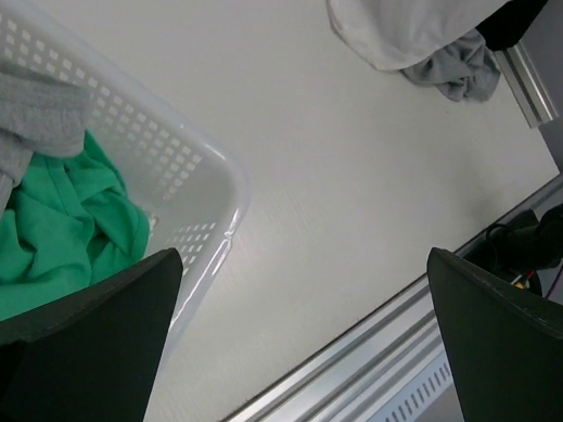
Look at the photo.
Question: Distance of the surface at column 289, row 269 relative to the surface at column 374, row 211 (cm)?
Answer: 14.4 cm

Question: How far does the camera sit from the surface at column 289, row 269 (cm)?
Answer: 45.8 cm

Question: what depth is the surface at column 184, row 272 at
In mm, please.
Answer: 315 mm

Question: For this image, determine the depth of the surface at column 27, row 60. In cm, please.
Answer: 31.9 cm

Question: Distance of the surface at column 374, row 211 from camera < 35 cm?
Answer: no

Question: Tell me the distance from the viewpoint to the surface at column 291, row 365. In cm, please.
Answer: 43.4 cm

